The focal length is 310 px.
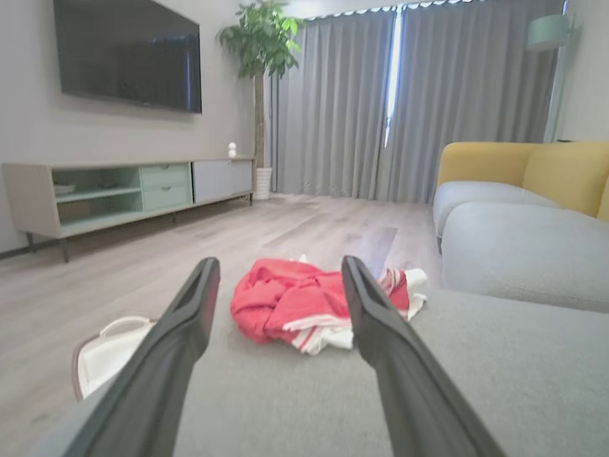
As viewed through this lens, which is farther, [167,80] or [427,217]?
[427,217]

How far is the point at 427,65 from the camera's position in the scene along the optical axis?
3.455 m

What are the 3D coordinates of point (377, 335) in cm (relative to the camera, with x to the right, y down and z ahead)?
(1.8, 2.7, 7.9)

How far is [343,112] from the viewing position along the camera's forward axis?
12.568ft

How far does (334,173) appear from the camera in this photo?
4000 mm

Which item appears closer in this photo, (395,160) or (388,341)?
(388,341)

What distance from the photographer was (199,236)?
6.974 ft

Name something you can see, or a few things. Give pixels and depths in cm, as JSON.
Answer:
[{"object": "flat black wall-mounted television", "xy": [128, 54], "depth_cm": 197.7}, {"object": "tall leafy green potted plant", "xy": [261, 42], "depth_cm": 305.2}]

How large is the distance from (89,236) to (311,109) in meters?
2.909

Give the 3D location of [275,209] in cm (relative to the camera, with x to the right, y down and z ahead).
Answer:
(-29.2, -18.6, 310.6)

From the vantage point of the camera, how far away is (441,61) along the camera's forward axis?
11.174 ft

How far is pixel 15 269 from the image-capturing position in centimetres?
142.1

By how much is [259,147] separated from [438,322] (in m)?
3.339

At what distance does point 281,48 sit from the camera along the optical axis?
313.7 centimetres

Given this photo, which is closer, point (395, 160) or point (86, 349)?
point (86, 349)

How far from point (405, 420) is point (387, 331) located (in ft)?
0.064

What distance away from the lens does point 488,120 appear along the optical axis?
3.377m

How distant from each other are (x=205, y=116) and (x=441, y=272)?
242.9 cm
